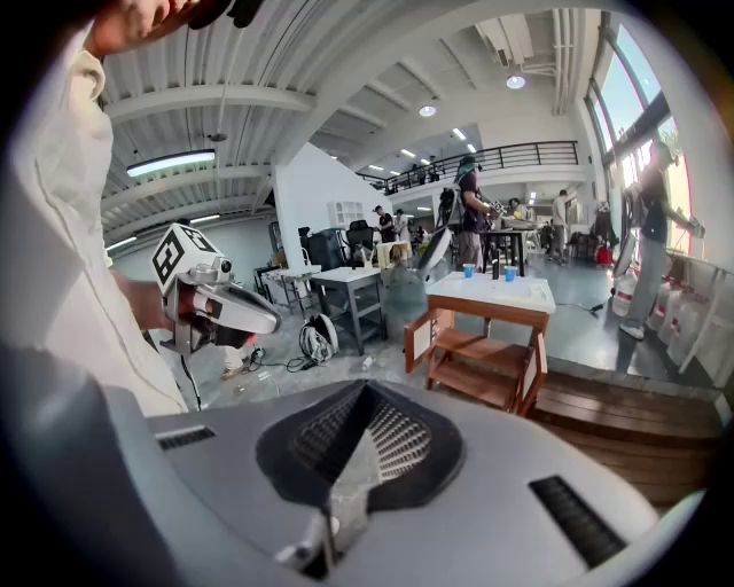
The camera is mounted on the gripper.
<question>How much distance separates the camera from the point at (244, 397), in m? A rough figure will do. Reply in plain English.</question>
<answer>In this image, the depth of the point at (244, 397) is roughly 1.2 m.</answer>
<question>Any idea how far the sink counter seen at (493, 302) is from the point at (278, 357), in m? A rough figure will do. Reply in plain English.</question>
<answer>A straight line from the sink counter seen at (493, 302) to the point at (278, 357) would be 2.0 m long.</answer>
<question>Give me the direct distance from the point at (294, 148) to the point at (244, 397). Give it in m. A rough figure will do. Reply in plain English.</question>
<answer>The point at (294, 148) and the point at (244, 397) sit about 3.2 m from each other.</answer>
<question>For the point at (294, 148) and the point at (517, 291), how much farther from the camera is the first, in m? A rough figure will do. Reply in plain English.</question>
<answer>From the viewpoint, the point at (294, 148) is farther than the point at (517, 291) by approximately 1.4 m.</answer>
